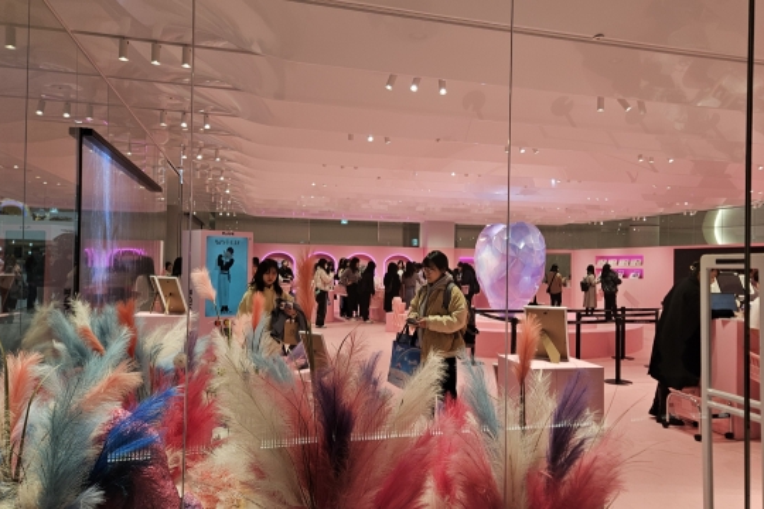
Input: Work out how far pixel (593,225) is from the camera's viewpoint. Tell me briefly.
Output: About 6.01m from the camera.
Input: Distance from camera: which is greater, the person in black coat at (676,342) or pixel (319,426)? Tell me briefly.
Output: Looks like the person in black coat at (676,342).
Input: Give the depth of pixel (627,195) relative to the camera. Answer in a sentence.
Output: Pixel (627,195) sits about 5.96m away.
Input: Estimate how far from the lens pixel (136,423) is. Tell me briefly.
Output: 3.94m from the camera.
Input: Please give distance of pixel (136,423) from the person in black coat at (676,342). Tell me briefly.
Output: Somewhere around 3.80m.
